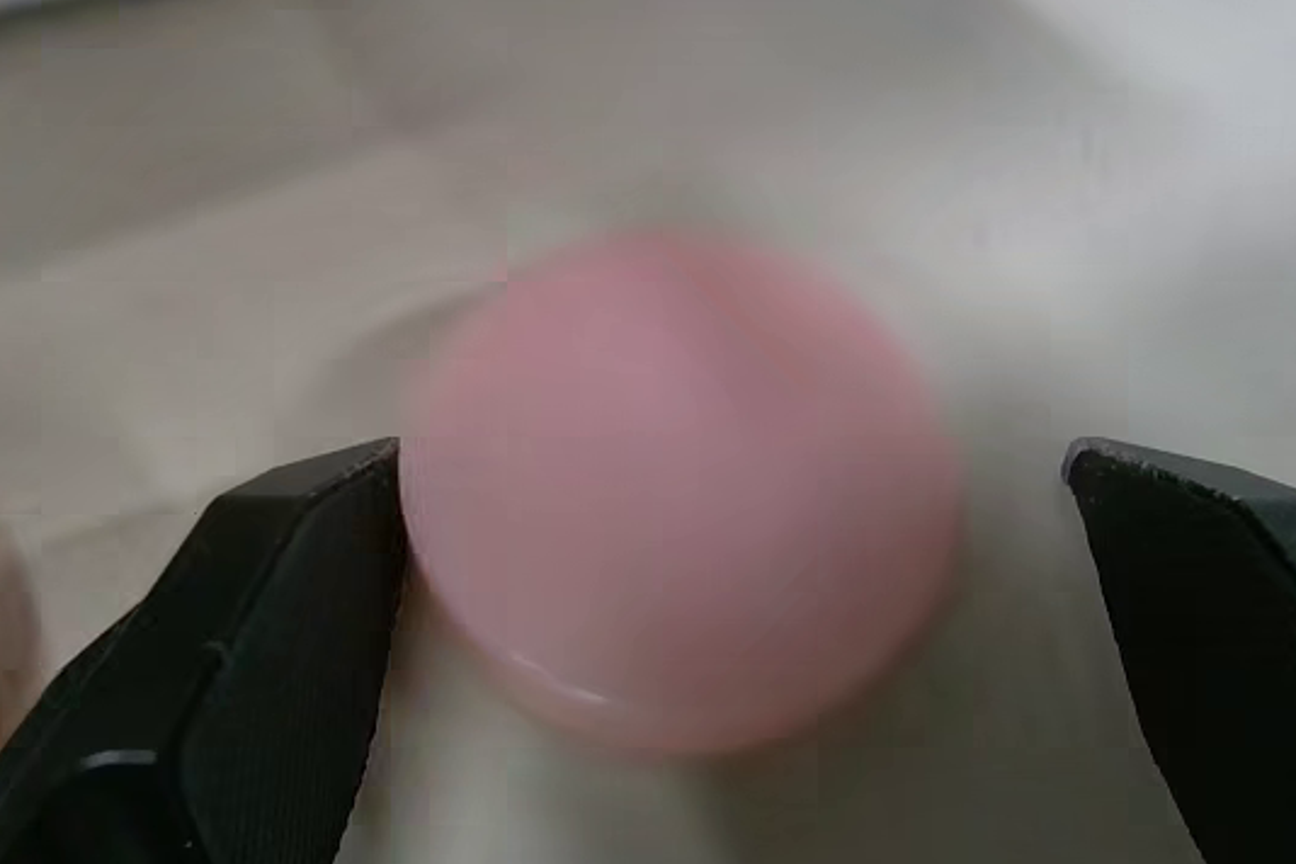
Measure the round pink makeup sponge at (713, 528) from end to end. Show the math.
True size ≈ 5.5 cm
Edges: (511, 281), (849, 694)
Apparent size = sqrt((849 - 511)^2 + (694 - 281)^2) = 534 px
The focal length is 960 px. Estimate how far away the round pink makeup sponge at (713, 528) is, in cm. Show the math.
Depth = focal length * true size / apparent size = 960 * 5.5 / 534 = 9.9 cm
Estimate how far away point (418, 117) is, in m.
0.12
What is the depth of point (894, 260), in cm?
11.8
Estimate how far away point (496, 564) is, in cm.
8.6
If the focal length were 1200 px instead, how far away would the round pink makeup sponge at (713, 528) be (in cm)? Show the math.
Depth = focal length * true size / apparent size = 1200 * 5.5 / 534 = 12.4 cm
